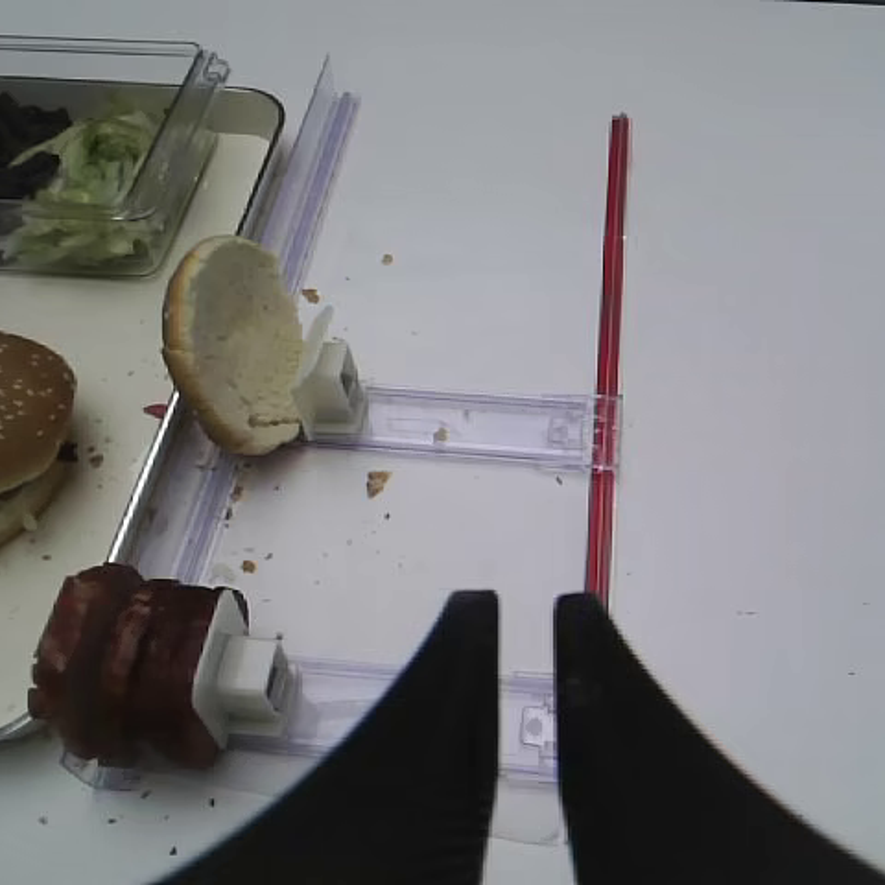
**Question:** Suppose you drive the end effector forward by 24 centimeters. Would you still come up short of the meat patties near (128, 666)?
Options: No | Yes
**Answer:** No

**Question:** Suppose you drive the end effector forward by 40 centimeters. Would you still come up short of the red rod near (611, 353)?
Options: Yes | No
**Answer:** No

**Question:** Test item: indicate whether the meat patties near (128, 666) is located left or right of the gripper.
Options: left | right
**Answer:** left

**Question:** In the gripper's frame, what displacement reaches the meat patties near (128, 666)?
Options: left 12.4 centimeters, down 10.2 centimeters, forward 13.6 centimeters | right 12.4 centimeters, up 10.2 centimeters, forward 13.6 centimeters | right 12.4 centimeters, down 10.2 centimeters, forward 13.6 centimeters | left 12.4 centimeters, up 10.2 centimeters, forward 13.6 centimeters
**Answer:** left 12.4 centimeters, down 10.2 centimeters, forward 13.6 centimeters

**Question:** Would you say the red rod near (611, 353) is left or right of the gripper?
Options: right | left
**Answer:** right

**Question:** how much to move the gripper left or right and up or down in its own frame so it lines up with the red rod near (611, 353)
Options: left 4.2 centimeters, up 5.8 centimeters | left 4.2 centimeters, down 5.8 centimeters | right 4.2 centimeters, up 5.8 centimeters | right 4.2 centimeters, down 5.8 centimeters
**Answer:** right 4.2 centimeters, down 5.8 centimeters

